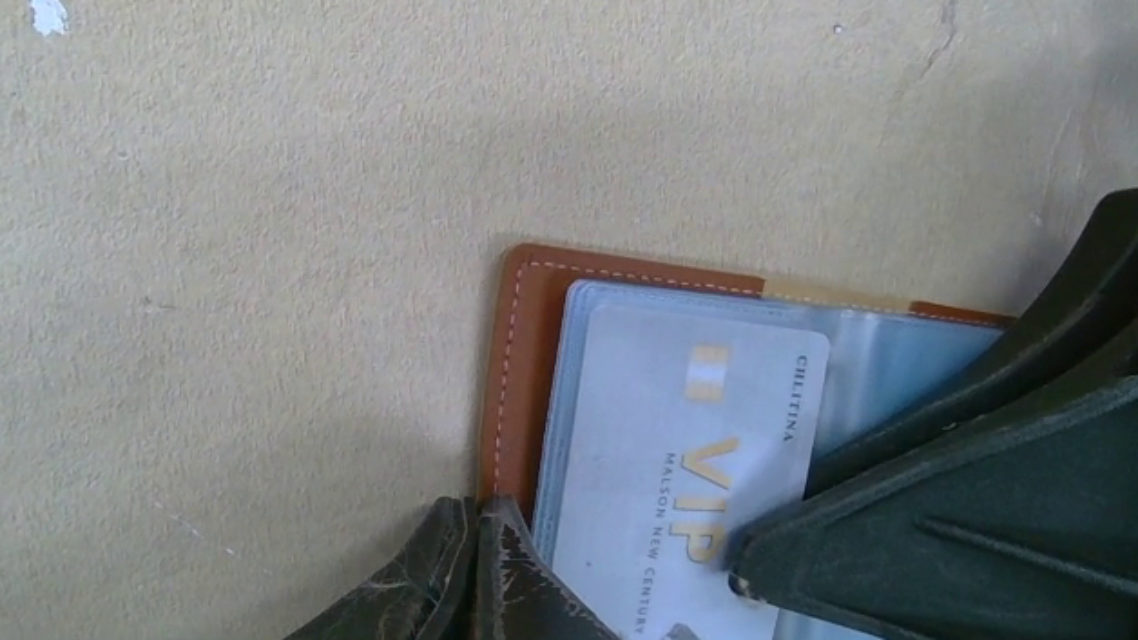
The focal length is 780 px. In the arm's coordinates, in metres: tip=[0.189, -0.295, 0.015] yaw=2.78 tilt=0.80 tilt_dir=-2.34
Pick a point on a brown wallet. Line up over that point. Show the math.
Brown wallet: pixel (542, 267)
Spot straight below the gripper: (467, 506)
Error right in the image ≈ 0.013 m
Error up in the image ≈ 0.047 m
Image right, in the arm's axes = (cos(yaw), sin(yaw)) = (cos(2.78), sin(2.78)) = (-0.935, 0.354)
Image up, in the arm's axes = (-sin(yaw), cos(yaw)) = (-0.354, -0.935)
Move = error right · image right + error up · image up = 0.013 · (-0.935, 0.354) + 0.047 · (-0.354, -0.935) = (-0.029, -0.039) m
Goal = tip + move = (0.189, -0.295) + (-0.029, -0.039) = (0.160, -0.334) m
Length of the move = √((-0.029)² + (-0.039)²) = 0.049 m
Already lined up (within 0.02 m)? 0.049 ≥ 0.02, so no
